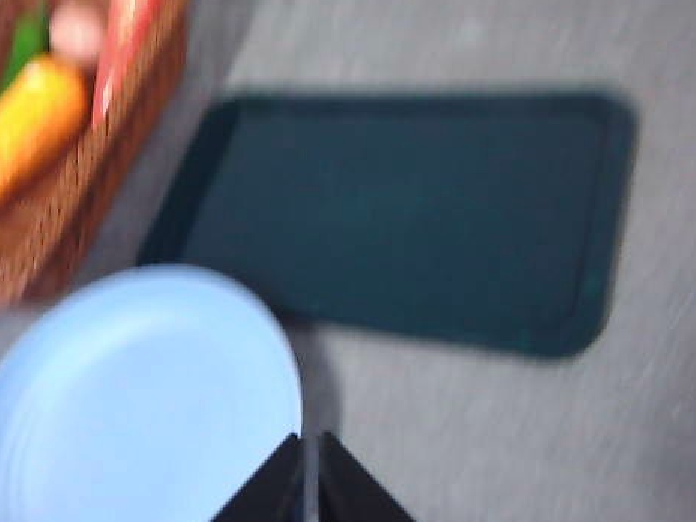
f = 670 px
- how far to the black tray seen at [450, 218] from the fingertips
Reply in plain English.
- The gap between the jaw tips and the black tray seen at [450, 218] is about 26.1 centimetres.
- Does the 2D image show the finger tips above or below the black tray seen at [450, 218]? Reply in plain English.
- In the 2D image, the finger tips are below the black tray seen at [450, 218].
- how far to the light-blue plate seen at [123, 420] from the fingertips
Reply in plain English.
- The gap between the jaw tips and the light-blue plate seen at [123, 420] is about 27.8 centimetres.
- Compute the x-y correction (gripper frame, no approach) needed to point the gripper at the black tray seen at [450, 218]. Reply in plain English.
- To line the gripper up with the black tray seen at [450, 218] in its own frame, it should move 7.7 centimetres right and 2.3 centimetres down.
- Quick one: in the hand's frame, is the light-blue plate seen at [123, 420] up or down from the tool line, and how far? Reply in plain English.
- The up/down move of the end effector in its own frame that lines it up with the light-blue plate seen at [123, 420] is 13.2 centimetres down.
